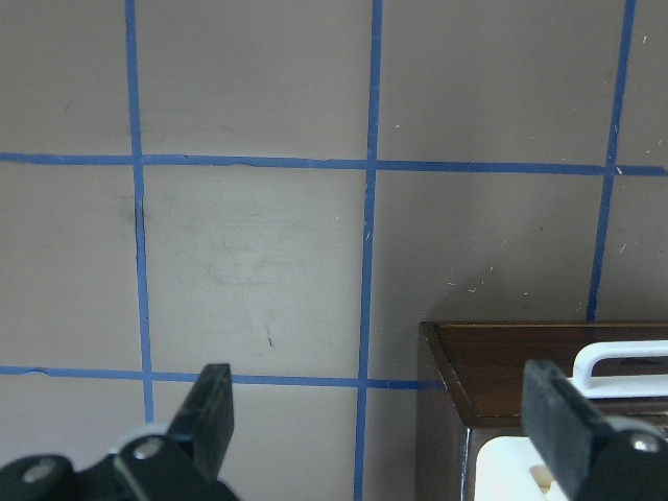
[request] Identify whether the handle is left or right of the gripper in the image.
(a) right
(b) left
[reply] (a) right
[request] vertical distance from gripper axis to the handle (end-effector frame)?
(a) up 0.101 meters
(b) down 0.101 meters
[reply] (b) down 0.101 meters
[request] Would the handle remain out ahead of the end effector after it moves 0.3 meters forward?
(a) No
(b) Yes
[reply] (a) No
